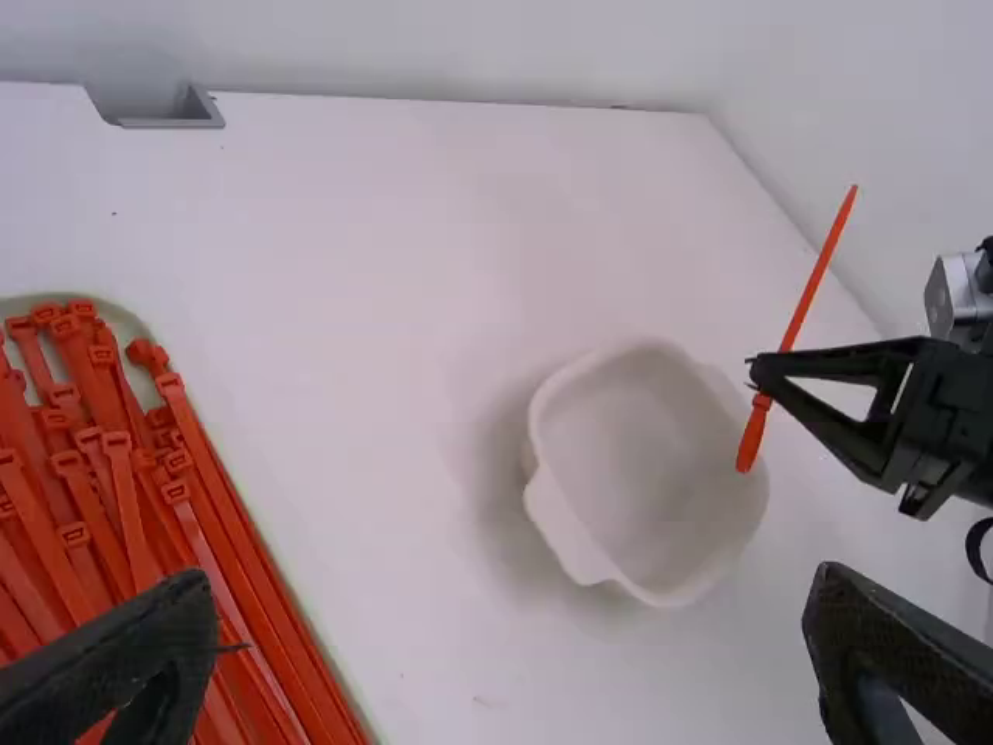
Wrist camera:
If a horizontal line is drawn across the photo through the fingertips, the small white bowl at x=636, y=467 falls above it.
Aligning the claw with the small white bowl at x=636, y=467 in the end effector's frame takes 8.5 centimetres to the right and 16.1 centimetres down.
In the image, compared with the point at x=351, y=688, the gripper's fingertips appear higher.
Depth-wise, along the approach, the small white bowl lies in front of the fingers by 27.0 centimetres.
